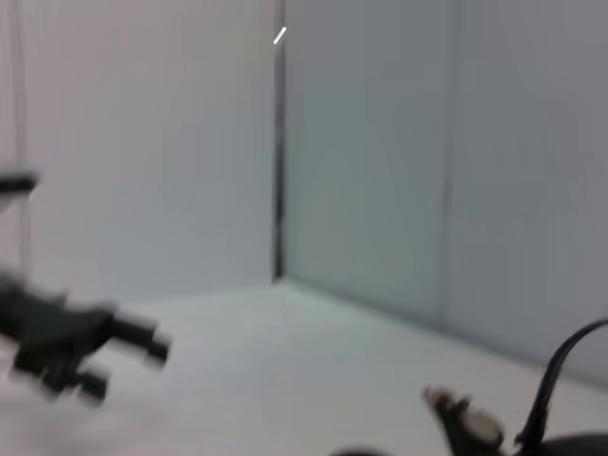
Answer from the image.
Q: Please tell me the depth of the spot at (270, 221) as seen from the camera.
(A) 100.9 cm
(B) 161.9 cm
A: A
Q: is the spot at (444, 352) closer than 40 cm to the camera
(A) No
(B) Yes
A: A
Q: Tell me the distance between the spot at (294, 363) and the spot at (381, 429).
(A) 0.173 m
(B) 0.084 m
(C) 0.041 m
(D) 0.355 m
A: A
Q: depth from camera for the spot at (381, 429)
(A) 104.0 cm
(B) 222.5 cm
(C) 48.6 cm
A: C
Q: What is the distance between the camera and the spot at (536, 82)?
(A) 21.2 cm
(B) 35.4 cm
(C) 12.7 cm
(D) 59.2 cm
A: D
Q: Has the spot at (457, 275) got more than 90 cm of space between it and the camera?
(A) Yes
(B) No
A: B
